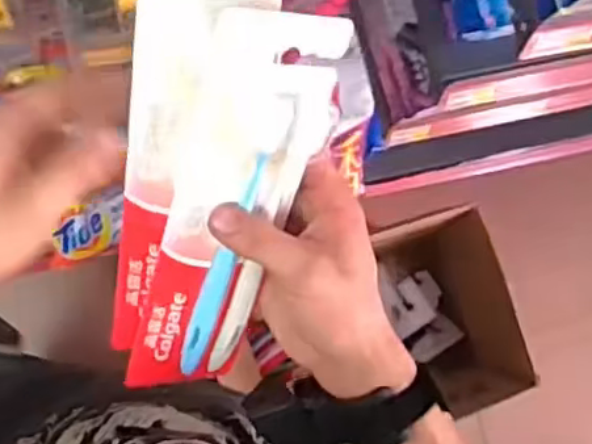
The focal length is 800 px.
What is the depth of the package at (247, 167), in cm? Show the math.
Opposite edges: (280, 10), (189, 380)
Actual span ≈ 19.7 cm
Span in pixels = √((280 − 189)² + (380 − 10)²) = 381 px
Distance from the camera = focal length × actual span / span in pixels = 800 × 19.7 / 381 = 41.4 cm
